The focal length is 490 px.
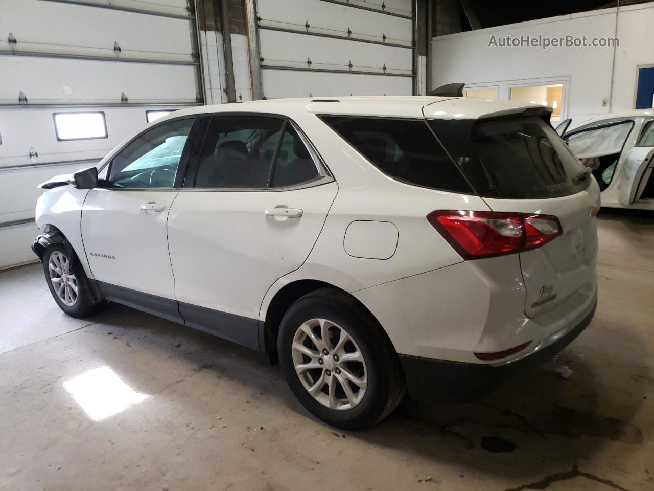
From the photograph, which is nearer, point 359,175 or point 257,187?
point 359,175

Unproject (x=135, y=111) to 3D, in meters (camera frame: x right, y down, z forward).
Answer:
(-2.60, -1.81, 6.68)

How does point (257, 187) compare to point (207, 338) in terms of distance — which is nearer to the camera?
point (257, 187)

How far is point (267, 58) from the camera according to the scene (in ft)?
26.9

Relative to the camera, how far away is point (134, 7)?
6508 millimetres

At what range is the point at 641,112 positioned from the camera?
6.31 metres

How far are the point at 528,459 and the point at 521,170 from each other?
4.05 feet

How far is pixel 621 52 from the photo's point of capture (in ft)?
31.6

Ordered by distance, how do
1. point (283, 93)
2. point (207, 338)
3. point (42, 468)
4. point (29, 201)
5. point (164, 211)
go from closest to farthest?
point (42, 468)
point (164, 211)
point (207, 338)
point (29, 201)
point (283, 93)

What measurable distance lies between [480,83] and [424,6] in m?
2.24

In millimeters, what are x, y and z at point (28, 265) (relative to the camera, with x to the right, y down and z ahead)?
(-3567, 241, 5883)

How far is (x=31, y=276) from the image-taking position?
17.7 ft

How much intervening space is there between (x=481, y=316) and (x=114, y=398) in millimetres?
2099

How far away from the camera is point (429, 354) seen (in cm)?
198

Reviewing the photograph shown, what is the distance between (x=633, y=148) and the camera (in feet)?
19.7

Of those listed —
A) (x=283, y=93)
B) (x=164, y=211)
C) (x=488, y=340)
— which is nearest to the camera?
(x=488, y=340)

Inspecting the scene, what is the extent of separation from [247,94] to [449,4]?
7.28m

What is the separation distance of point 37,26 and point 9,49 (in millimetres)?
438

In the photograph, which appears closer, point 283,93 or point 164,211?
point 164,211

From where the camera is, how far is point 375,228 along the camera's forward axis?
6.62ft

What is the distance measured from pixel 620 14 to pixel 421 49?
410 centimetres

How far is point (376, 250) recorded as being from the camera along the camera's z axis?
2.01 meters

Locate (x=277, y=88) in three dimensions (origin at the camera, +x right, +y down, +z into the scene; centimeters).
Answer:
(-85, -268, 841)
